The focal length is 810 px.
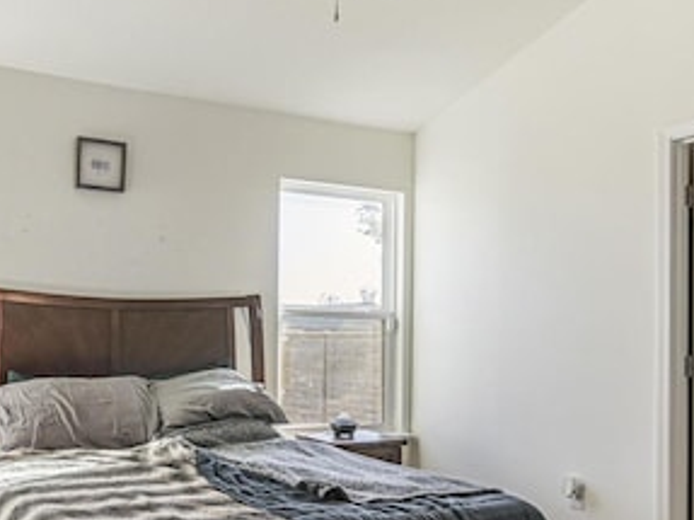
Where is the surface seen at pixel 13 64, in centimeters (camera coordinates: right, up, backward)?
(-165, 96, -389)

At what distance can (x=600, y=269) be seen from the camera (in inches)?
159

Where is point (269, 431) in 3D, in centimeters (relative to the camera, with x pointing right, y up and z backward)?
(-37, -81, -371)

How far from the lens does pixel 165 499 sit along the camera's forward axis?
2398mm

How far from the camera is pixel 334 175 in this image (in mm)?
4954

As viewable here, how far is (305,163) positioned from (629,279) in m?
1.93

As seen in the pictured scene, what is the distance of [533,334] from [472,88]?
1472mm

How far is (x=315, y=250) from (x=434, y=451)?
55.7 inches

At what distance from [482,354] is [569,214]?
0.93 m

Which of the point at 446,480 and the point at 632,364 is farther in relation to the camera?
the point at 632,364

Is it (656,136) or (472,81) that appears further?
(472,81)

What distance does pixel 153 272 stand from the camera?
4.26m

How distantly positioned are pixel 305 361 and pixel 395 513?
99.7 inches

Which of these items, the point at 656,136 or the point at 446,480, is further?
the point at 656,136

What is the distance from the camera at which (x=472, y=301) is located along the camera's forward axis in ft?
15.5

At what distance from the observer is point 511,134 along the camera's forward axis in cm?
457

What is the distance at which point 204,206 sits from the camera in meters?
4.46

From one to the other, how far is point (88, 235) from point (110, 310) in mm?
406

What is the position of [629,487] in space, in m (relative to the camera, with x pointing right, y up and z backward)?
(1.28, -1.05, -3.82)

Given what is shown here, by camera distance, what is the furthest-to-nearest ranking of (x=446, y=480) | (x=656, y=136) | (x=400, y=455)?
1. (x=400, y=455)
2. (x=656, y=136)
3. (x=446, y=480)

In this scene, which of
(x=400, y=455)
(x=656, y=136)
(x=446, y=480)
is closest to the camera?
(x=446, y=480)

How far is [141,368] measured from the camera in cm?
405

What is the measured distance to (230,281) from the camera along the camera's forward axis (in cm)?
452
